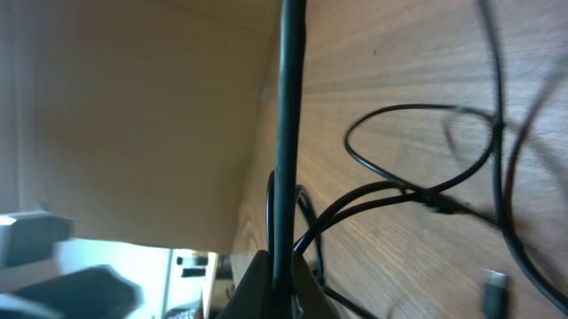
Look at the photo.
1. What's the depth to the point at (327, 61)?
39.6 cm
2. Give me the depth of the point at (485, 190).
16.2 cm
3. What's the depth of the point at (422, 45) in this frame?
22.4 cm
4. Quick one: depth of the point at (211, 50)?
74.8 cm
5. distance from camera to the point at (228, 133)?
81.4 cm
6. Does the point at (468, 140) appear closer to the camera than the point at (212, 112) in this picture? Answer yes or no.
yes
7. Estimate the true distance between the point at (422, 45) and the point at (228, 133).
64.5 cm
8. For the log: distance between the point at (211, 50) and the point at (485, 190)?
72.3 cm
